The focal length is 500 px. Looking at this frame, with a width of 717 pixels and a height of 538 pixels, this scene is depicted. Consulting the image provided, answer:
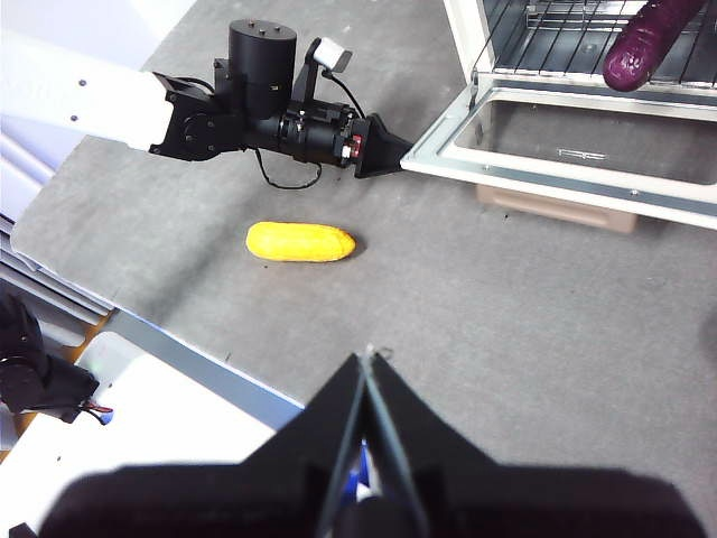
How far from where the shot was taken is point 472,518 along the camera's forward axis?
0.174 ft

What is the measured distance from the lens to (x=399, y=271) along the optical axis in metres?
0.520

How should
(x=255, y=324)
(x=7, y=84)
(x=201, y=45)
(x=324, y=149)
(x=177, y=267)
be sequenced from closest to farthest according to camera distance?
(x=7, y=84) → (x=324, y=149) → (x=255, y=324) → (x=177, y=267) → (x=201, y=45)

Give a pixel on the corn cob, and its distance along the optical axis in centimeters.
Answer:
(300, 240), 53.6 centimeters

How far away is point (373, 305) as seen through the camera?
513 mm

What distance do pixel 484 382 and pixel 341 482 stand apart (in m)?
0.370

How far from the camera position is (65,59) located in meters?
0.372

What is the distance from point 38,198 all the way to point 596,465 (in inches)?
34.73

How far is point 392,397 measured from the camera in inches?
4.03

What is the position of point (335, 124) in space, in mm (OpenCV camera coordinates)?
(-31, -139, 493)

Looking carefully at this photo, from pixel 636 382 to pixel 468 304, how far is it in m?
0.150

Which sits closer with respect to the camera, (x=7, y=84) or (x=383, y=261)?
(x=7, y=84)

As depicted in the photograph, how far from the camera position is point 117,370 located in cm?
59.2

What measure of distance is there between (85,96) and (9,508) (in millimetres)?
463

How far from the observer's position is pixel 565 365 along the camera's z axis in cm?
41.8

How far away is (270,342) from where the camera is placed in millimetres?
538

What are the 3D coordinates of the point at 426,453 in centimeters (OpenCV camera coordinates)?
(1.0, 3.0, 8.2)
